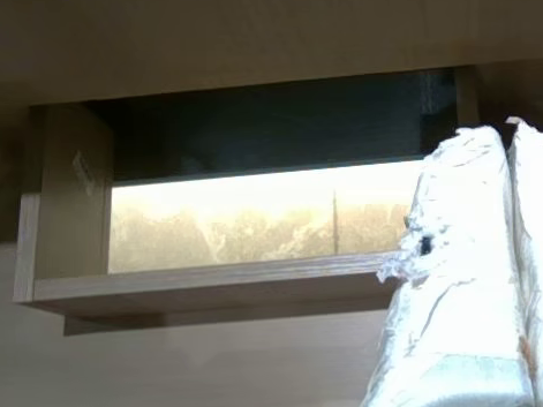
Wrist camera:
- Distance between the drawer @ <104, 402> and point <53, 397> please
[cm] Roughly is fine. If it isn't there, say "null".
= 5
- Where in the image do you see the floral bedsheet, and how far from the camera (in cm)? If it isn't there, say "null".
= null
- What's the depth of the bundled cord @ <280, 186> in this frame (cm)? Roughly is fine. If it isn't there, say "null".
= null
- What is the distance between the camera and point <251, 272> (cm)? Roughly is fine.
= 63
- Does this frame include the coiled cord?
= nope
